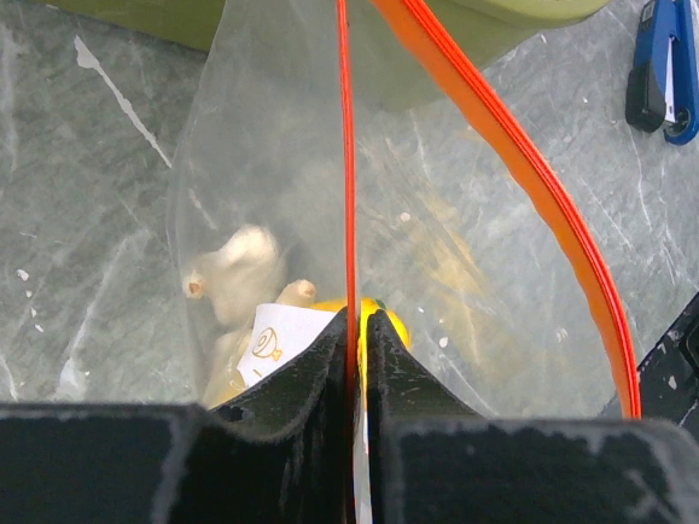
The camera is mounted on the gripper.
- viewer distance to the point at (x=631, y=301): 43.6 centimeters
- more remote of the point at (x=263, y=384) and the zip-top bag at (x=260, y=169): The zip-top bag at (x=260, y=169)
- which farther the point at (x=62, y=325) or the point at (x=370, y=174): The point at (x=370, y=174)
